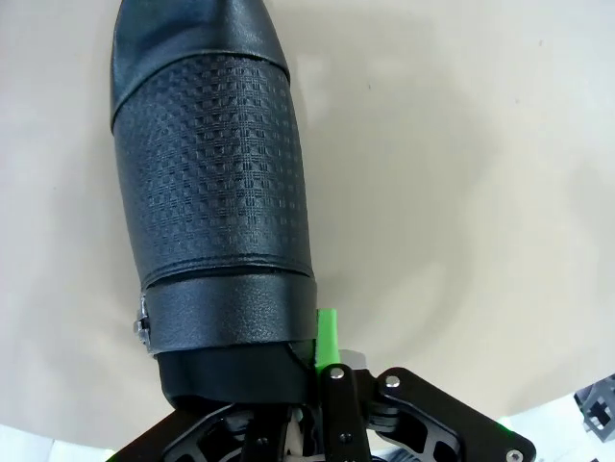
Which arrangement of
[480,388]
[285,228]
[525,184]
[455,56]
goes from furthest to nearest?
1. [480,388]
2. [525,184]
3. [455,56]
4. [285,228]

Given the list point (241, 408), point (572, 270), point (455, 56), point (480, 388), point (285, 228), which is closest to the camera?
point (241, 408)

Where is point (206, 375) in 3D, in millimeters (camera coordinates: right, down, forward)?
(-32, 42, 98)

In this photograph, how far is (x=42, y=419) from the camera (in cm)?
28.1

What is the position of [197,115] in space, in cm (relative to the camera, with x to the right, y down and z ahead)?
(-3.8, -4.2, 11.0)

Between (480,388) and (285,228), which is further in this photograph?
(480,388)

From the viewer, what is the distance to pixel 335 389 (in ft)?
0.317

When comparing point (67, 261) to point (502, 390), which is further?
point (502, 390)

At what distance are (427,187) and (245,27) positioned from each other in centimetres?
12.1

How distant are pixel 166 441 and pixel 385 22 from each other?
0.187m

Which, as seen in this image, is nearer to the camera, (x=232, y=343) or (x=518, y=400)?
(x=232, y=343)

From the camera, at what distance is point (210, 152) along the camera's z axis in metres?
0.111

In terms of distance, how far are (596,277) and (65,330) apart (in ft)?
1.394

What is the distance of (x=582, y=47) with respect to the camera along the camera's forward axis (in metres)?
0.141

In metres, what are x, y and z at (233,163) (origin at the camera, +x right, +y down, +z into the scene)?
(-0.025, -0.025, 0.113)

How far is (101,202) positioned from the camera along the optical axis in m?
0.176

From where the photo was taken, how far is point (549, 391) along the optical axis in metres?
0.276

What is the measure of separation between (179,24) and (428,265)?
180 mm

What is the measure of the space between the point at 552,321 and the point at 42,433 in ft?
1.887

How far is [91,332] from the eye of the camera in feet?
0.716

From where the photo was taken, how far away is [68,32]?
5.18 inches

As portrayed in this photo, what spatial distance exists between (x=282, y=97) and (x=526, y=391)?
0.331 m

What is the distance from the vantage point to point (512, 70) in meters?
0.151
